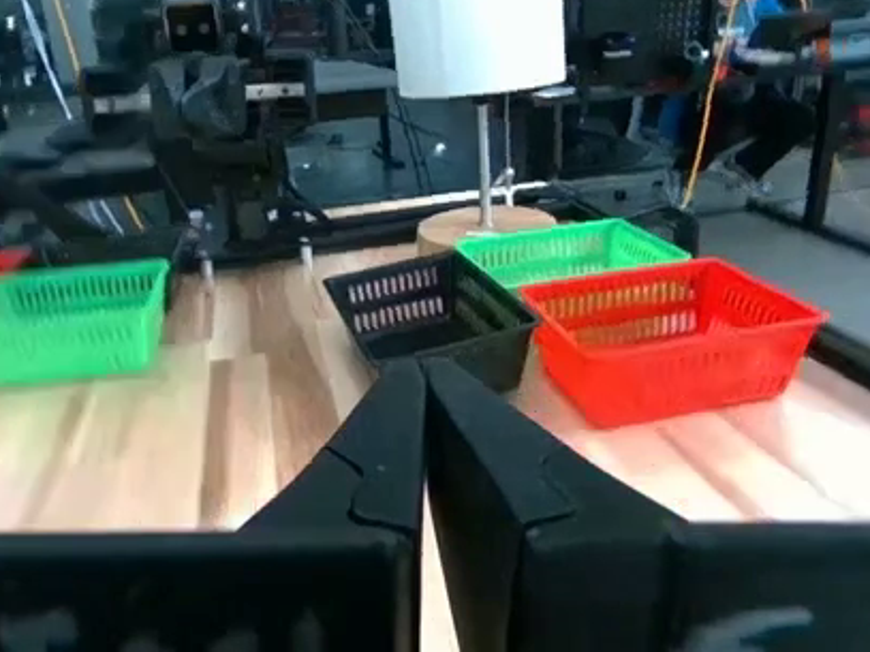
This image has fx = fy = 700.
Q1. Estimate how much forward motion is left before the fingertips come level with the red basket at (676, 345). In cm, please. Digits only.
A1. 25

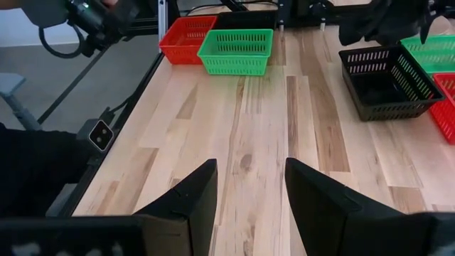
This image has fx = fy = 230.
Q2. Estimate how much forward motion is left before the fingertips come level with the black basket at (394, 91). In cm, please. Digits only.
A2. 32

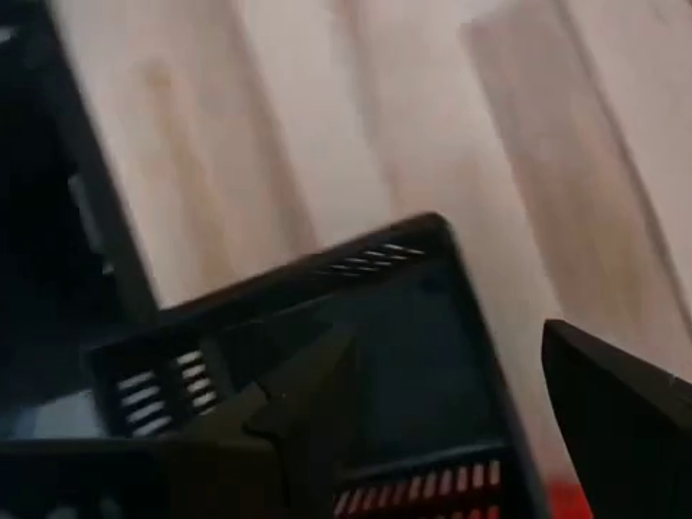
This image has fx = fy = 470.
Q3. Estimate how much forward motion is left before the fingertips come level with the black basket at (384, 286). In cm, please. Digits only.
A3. 9

